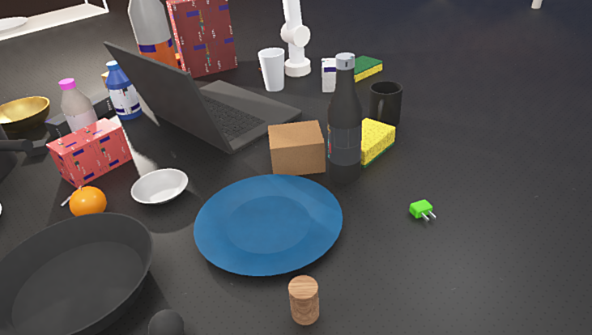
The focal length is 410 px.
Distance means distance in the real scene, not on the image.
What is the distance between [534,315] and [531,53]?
0.932 m

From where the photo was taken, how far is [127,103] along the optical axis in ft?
3.358

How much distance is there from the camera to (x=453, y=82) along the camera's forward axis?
1.084 meters

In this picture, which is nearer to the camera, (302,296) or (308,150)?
(302,296)

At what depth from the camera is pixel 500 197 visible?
707mm

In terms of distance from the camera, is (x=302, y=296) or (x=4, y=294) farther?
(x=4, y=294)

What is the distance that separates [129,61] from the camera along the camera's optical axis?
88.1cm

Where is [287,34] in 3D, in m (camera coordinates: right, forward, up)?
(-0.025, 1.137, 0.365)

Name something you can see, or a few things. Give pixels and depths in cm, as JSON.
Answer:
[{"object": "charger", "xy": [422, 209], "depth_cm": 66.9}, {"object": "box", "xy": [90, 152], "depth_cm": 80.8}, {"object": "cylinder", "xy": [304, 299], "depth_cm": 49.8}]

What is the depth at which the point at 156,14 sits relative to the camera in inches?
39.71

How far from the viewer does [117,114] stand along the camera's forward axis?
1.053 m

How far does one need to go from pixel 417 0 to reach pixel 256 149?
4.076 ft

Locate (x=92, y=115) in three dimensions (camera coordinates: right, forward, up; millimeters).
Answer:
(-448, 892, 115)

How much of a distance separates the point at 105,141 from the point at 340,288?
1.846 ft

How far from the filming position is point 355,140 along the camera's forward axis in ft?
2.360

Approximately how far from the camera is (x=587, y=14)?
1.439 meters

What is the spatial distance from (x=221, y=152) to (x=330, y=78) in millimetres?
368
